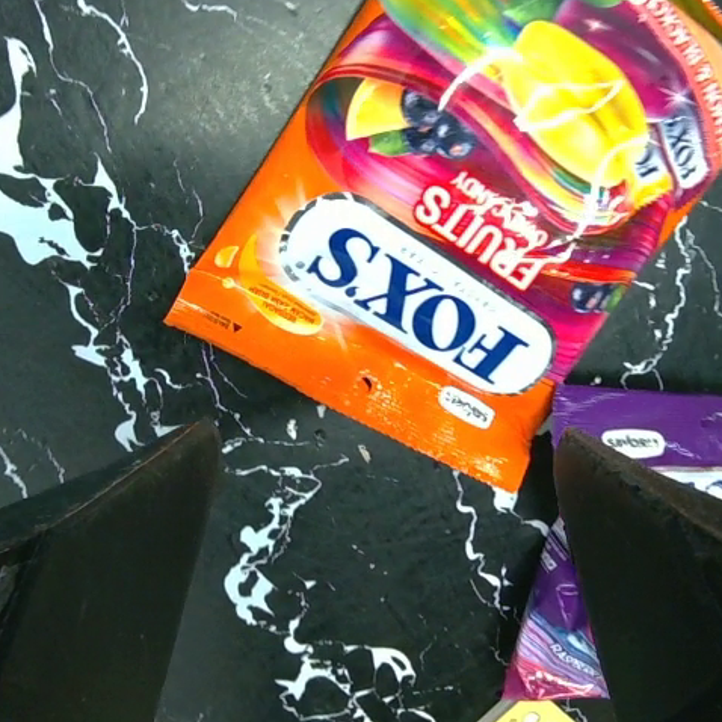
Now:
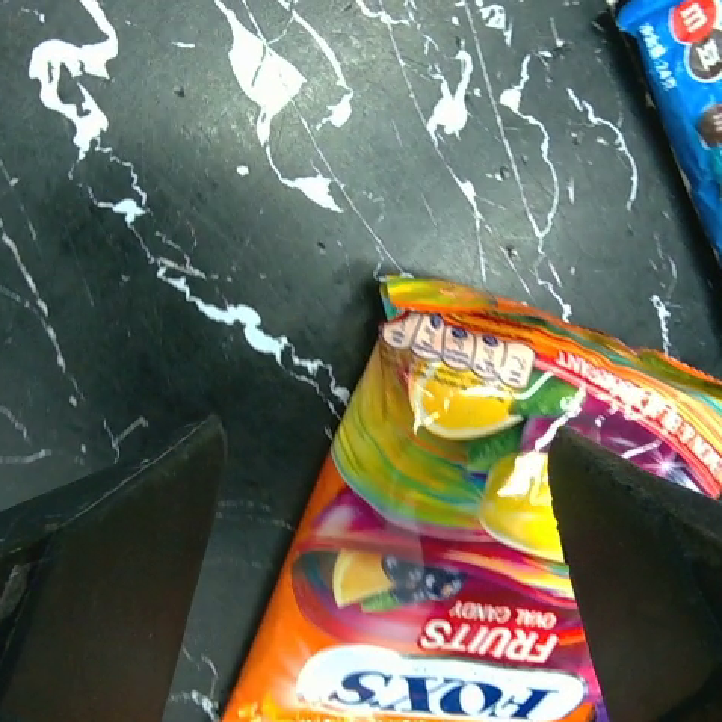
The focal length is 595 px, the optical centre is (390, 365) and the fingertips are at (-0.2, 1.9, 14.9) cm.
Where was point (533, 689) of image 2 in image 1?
[505, 331]
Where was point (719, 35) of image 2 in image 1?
out of view
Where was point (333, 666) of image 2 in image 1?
[325, 215]
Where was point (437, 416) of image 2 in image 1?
out of view
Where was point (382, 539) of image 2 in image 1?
[407, 70]
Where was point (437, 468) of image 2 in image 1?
[477, 0]
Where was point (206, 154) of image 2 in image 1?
out of view
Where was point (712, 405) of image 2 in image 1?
out of view
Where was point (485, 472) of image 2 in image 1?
[521, 25]
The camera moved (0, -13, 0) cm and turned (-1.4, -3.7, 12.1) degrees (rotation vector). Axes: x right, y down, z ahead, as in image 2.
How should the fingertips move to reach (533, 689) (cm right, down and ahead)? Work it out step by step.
In image 1: (505, 331)
Lens distortion: small
With the camera's turn undone = (505, 331) rotated by (1.4, 3.7, -12.1) degrees = (534, 288)
Parallax in y = 288 - 689 = -401 px
Pixels from centre = 288 - 365 = -77 px
Depth = (focal length * move down - pixels from centre * move ahead) / parallax = (595 * (-13) - (-77) * 0) / (-401) = (-7735 - 0) / (-401) = -7735 / (-401) = 19.3 cm
Right of the camera: about 4.7 cm
Down from the camera: about 10.7 cm
Offset = (right, down, depth) - fingertips = (4.7, 10.7, 19.3) - (-0.2, 1.9, 14.9) = (4.9, 8.8, 4.4) cm
Between the fingers? no
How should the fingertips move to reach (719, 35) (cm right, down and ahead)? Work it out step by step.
In image 1: out of view, so can't triangulate
Depth by eye: about 15.6 cm
Right of the camera: about 8.8 cm
Down from the camera: about -8.8 cm
Offset = (right, down, depth) - fingertips = (8.8, -8.8, 15.6) - (-0.2, 1.9, 14.9) = (9.0, -10.7, 0.7) cm
Between the fingers? no
